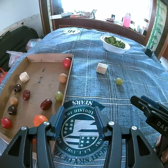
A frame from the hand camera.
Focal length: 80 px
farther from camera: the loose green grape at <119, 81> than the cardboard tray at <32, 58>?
No.
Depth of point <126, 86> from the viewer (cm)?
23 centimetres.
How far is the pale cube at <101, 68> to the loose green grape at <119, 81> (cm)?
6 centimetres.
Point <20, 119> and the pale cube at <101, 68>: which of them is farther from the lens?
The pale cube at <101, 68>.
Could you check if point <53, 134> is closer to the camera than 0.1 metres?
Yes.
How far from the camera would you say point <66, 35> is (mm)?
430 millimetres.
